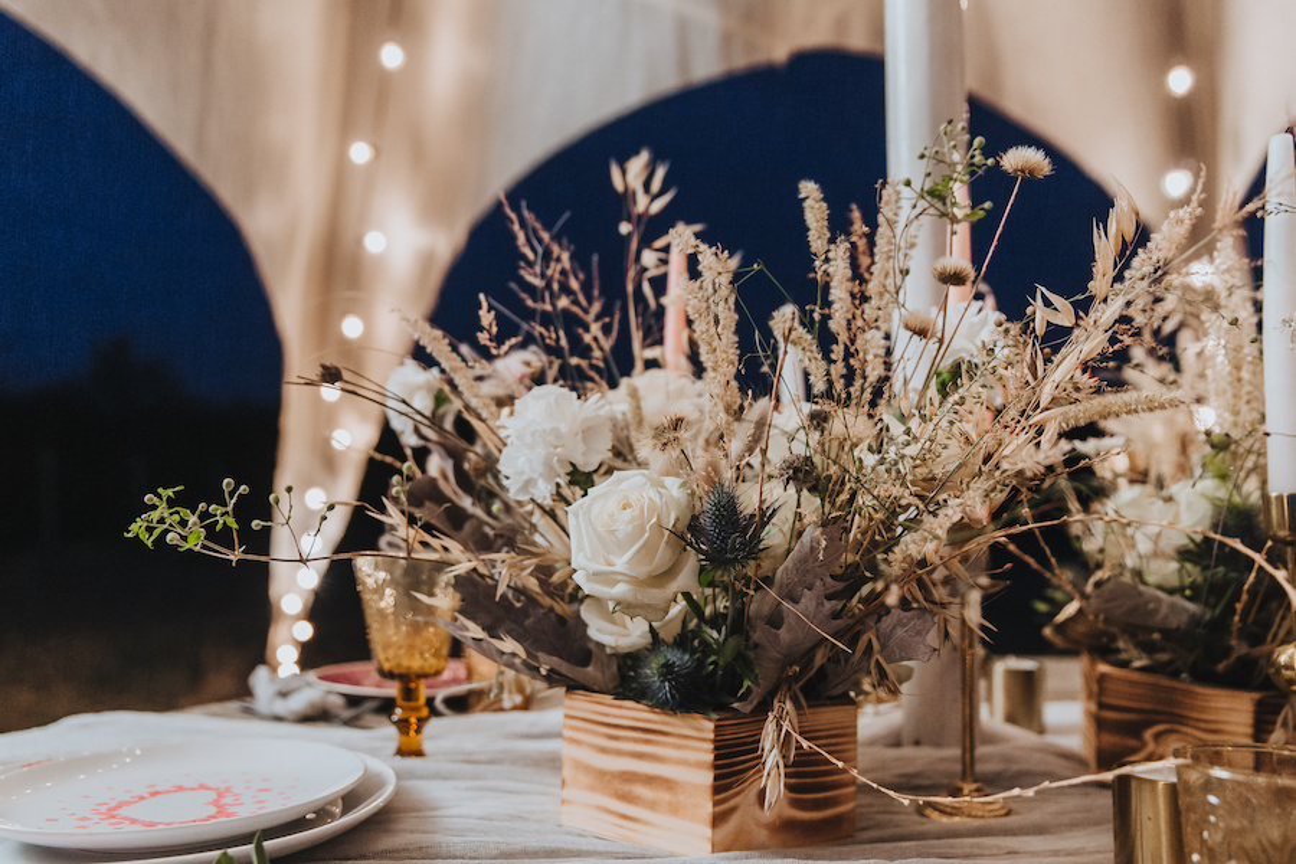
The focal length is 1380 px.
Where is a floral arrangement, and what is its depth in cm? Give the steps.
Pixel: (743, 471)
Edge pixels: (138, 536), (1168, 313)
Size in pixels = √((1168 - 138)² + (536 - 313)²) = 1054 px
Actual size ≈ 58.2 cm
Depth = focal length · actual size / size in pixels = 1380 · 58.2 / 1054 = 76.2 cm
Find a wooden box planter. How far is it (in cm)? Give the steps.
Pixel: (700, 778)
Edge pixels: (565, 766), (853, 789)
Size in pixels = √((853 - 565)² + (789 - 766)²) = 289 px
Actual size ≈ 16.2 cm
Depth = focal length · actual size / size in pixels = 1380 · 16.2 / 289 = 77.4 cm
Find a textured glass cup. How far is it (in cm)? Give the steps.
Pixel: (406, 632)
Edge pixels: (401, 558), (416, 755)
Size in pixels = √((416 - 401)² + (755 - 558)²) = 198 px
Actual size ≈ 13.8 cm
Depth = focal length · actual size / size in pixels = 1380 · 13.8 / 198 = 96.2 cm
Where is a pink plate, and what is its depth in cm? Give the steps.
Pixel: (379, 684)
Edge pixels: (307, 676), (467, 677)
Size in pixels = √((467 - 307)² + (677 - 676)²) = 160 px
Actual size ≈ 13.9 cm
Depth = focal length · actual size / size in pixels = 1380 · 13.9 / 160 = 119.9 cm
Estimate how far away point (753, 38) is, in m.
1.45
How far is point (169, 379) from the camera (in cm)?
119.9
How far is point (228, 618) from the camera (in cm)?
126.1
